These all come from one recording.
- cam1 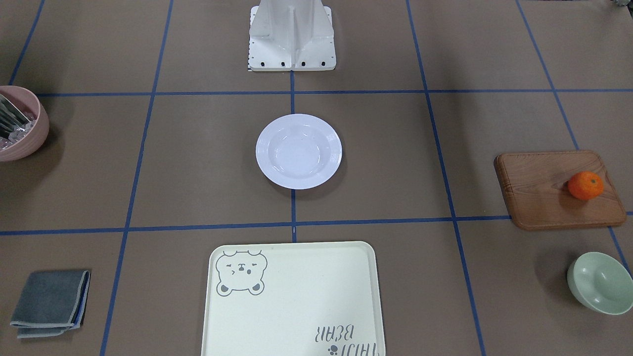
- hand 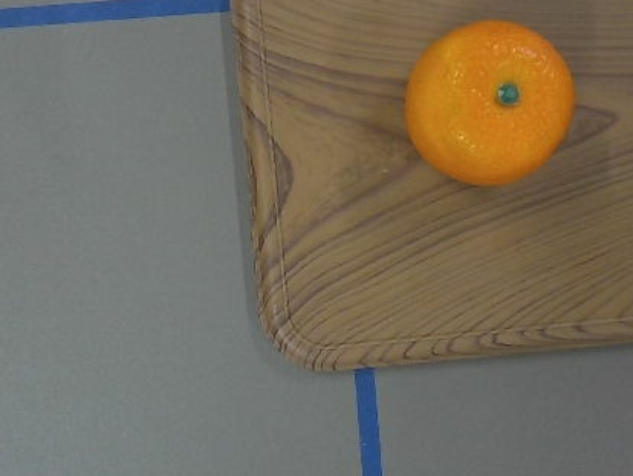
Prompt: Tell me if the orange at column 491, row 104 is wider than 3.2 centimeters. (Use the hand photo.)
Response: yes

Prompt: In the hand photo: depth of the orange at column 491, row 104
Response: 30.0 centimeters

